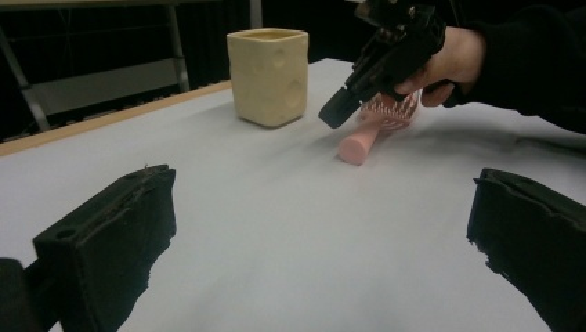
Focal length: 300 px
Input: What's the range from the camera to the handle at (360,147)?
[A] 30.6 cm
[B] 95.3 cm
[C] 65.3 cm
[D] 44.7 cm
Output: A
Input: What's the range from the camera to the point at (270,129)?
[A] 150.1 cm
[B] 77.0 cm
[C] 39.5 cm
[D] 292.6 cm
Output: C
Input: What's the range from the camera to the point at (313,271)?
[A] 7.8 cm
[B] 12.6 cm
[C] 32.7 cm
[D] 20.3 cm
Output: D
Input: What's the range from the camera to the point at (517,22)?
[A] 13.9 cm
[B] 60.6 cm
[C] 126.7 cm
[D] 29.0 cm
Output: D
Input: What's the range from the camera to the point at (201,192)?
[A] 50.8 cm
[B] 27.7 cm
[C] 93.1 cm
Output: B
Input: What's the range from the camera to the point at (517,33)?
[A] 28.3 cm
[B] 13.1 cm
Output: A
